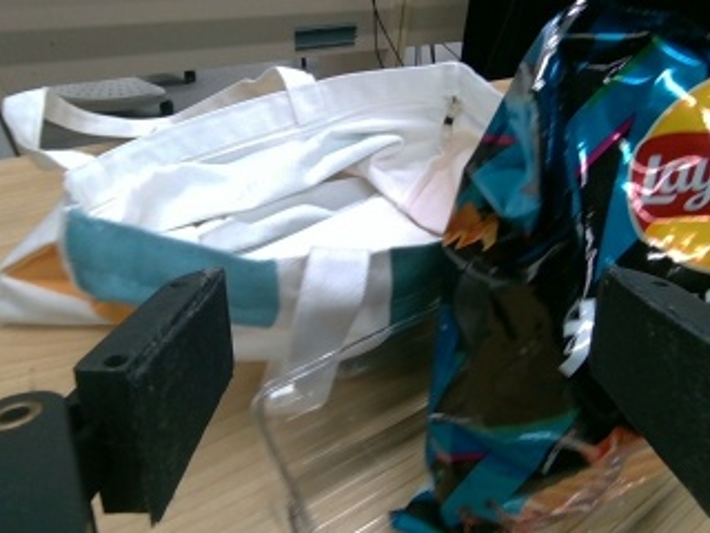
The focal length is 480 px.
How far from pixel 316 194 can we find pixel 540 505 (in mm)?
276

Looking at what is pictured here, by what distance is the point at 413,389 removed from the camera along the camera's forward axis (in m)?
0.275

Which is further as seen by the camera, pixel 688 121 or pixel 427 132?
pixel 427 132

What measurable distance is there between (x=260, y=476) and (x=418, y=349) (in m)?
0.118

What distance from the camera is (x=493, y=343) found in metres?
0.163

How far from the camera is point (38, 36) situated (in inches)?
45.50

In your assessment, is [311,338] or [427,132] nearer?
[311,338]

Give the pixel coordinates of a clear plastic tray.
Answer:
[336,443]

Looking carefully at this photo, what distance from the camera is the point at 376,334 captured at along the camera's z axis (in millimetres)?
204

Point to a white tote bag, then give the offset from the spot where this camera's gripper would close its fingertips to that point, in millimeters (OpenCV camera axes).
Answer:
(258, 167), offset (-85, -83, 257)

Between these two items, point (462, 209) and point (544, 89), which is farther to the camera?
point (462, 209)

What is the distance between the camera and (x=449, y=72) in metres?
0.357

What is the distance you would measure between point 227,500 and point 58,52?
134.3 centimetres

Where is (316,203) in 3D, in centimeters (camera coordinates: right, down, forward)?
(-3.0, -5.0, 38.1)

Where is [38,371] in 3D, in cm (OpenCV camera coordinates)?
(-17.6, 5.9, 26.8)

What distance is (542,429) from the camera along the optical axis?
15.5cm

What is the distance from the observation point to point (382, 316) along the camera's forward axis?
208 mm

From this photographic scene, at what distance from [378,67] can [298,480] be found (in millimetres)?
1612

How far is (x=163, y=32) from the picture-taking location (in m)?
1.273
